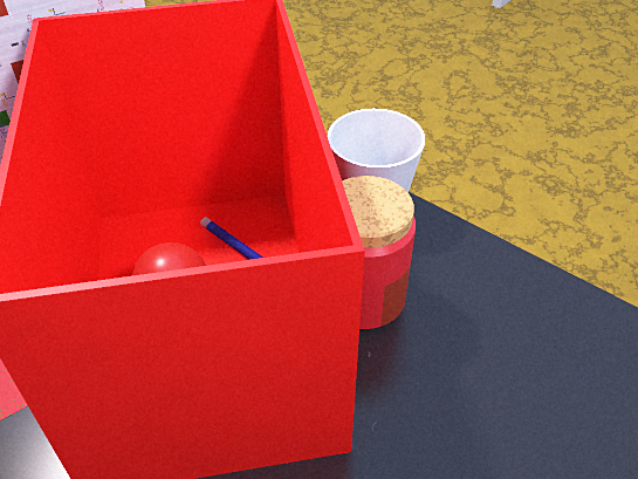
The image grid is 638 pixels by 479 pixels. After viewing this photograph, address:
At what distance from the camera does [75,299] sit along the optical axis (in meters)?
0.342

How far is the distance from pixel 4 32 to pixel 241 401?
0.363 metres

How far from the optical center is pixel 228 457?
0.485 m

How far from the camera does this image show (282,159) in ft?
2.235

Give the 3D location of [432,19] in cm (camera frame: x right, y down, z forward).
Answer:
(39.2, -76.0, 236.0)

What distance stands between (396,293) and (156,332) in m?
0.250

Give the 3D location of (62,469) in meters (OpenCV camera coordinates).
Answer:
(-0.192, 0.172, 0.503)

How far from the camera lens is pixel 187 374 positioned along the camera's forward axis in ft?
1.328

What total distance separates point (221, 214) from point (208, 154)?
68 mm

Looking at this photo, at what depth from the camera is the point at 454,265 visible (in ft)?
2.126

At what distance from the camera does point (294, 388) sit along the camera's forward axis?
43.7 centimetres

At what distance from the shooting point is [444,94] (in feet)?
6.681

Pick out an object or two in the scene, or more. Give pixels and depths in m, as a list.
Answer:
- pen [230,239]: 0.655 m
- cup [377,145]: 0.695 m

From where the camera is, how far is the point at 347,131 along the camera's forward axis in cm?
67.6
